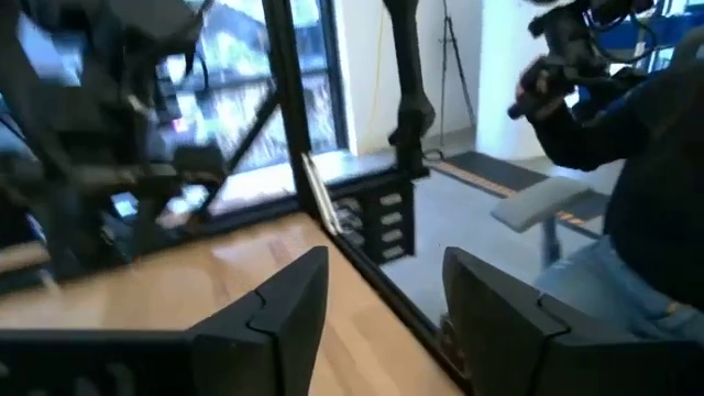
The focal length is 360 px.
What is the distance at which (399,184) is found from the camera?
0.775 meters

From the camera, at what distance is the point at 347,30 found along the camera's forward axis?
2660 millimetres

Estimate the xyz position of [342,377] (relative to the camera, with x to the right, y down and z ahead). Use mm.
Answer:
(-13, 181, 365)

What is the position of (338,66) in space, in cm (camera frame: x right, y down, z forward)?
(-13.4, -106.9, 280.5)

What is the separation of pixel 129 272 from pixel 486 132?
9.090 feet

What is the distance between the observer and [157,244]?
23.98 inches

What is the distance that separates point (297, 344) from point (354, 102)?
9.586ft

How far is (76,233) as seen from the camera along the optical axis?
29.3cm

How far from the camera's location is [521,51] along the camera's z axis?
2467 mm

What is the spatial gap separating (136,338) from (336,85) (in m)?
2.991

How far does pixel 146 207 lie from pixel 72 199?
5.3 cm

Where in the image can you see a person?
[650,220]

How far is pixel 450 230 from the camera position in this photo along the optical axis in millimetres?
1987

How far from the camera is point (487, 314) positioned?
7.6cm

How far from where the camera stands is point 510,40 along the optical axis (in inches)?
97.87

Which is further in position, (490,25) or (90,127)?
(490,25)

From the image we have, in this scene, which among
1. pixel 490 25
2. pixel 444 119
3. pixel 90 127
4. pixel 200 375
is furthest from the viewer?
pixel 444 119
